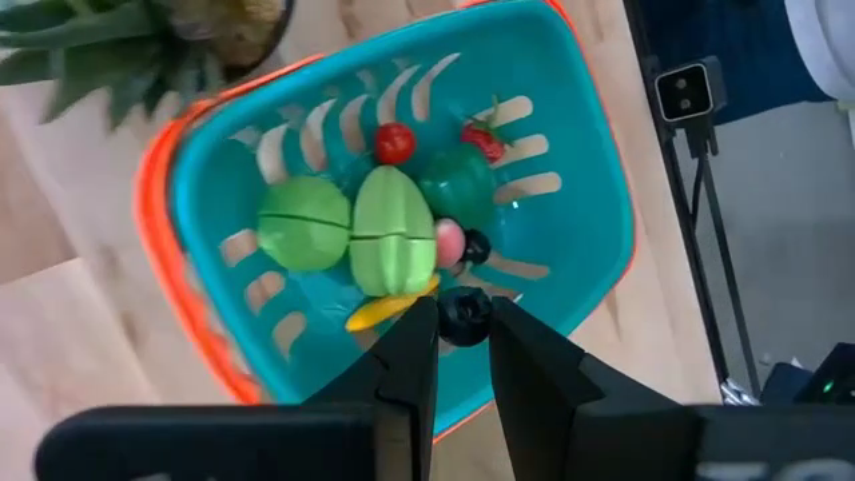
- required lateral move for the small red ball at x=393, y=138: left
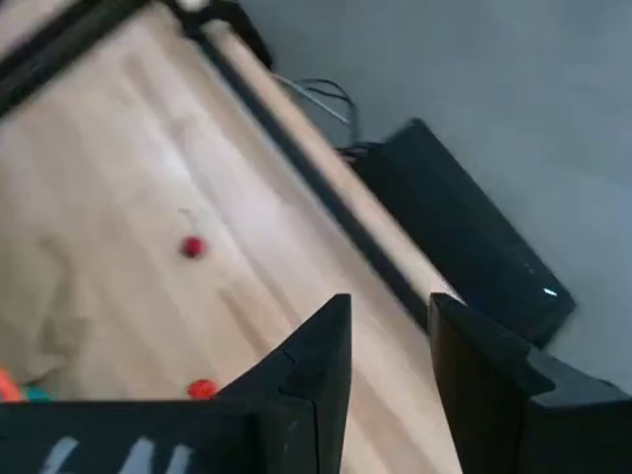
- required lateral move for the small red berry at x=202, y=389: left
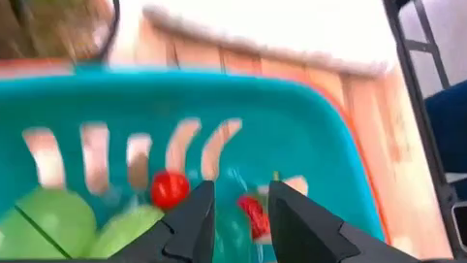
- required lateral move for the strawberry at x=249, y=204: right
